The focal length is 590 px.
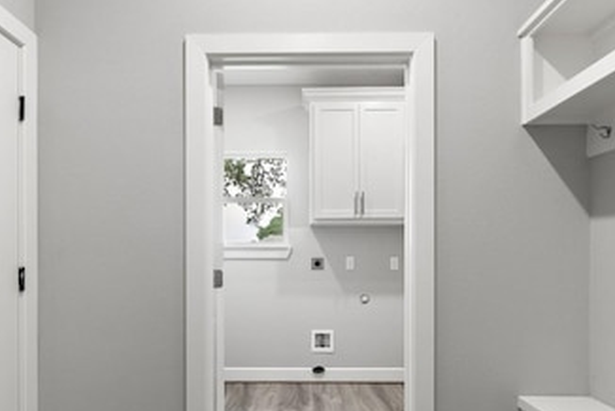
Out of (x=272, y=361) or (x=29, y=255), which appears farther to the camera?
(x=272, y=361)

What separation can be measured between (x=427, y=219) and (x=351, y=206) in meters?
2.48

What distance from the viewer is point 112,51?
2.53 m

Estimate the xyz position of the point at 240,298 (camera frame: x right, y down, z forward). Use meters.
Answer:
(-0.59, 0.83, 5.05)

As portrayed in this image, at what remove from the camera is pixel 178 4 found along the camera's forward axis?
2.55 m

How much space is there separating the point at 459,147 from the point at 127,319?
62.0 inches

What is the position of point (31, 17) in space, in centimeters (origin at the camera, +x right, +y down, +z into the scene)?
(-116, -78, 251)

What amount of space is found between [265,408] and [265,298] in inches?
43.0

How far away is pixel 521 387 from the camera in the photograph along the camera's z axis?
2.40 meters

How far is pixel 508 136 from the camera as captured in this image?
2487 millimetres

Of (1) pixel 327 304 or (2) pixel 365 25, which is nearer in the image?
(2) pixel 365 25

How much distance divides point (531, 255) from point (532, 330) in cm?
32

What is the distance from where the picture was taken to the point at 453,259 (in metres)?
2.45

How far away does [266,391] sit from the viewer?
4.69 m

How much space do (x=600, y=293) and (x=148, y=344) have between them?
6.16ft

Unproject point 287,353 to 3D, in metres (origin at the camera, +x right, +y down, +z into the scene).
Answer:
(-0.17, 1.29, 4.98)

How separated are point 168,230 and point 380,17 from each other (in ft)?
4.16

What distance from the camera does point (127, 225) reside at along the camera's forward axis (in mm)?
2475

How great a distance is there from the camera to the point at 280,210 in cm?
514

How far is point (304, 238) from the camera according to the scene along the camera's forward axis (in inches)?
200

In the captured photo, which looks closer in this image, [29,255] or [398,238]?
[29,255]
